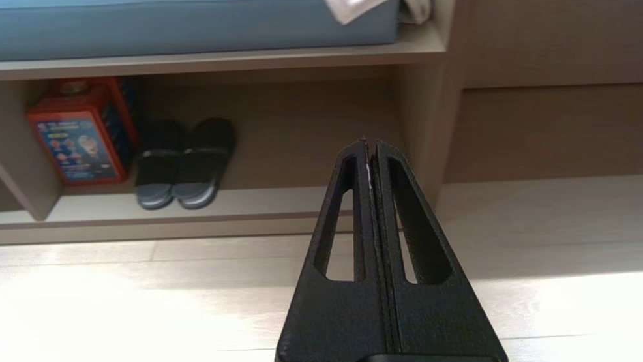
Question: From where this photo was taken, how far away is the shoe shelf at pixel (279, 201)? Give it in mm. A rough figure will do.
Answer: Depth: 909 millimetres.

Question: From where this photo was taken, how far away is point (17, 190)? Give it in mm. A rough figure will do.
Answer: Depth: 833 millimetres.

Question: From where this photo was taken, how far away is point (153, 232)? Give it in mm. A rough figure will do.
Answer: Depth: 923 millimetres.

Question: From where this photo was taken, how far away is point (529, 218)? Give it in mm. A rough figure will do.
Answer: Depth: 937 millimetres.

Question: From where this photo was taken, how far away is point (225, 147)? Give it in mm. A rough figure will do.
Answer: Depth: 1000 millimetres.

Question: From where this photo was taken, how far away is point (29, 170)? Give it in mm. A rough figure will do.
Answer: Depth: 855 millimetres.

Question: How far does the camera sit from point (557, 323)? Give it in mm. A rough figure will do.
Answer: Estimated at 767 millimetres.

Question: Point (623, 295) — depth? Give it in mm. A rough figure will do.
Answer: Estimated at 798 millimetres.

